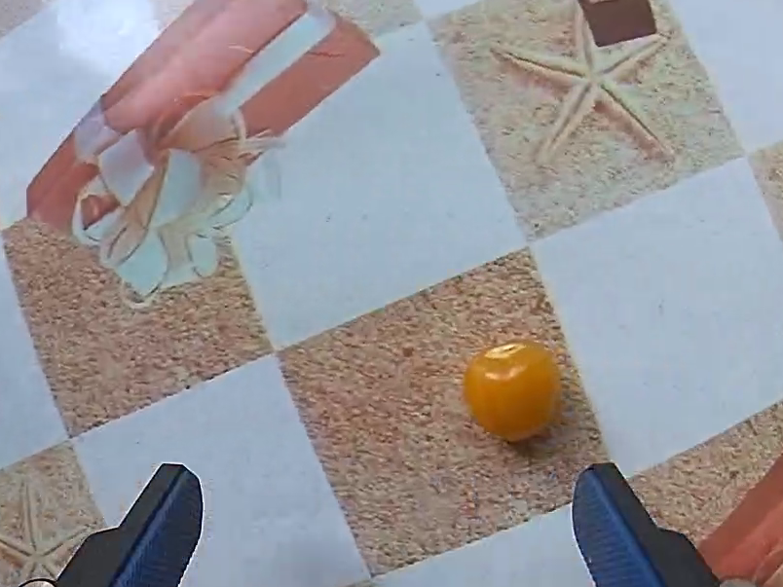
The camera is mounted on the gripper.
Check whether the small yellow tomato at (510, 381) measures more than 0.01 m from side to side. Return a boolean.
True

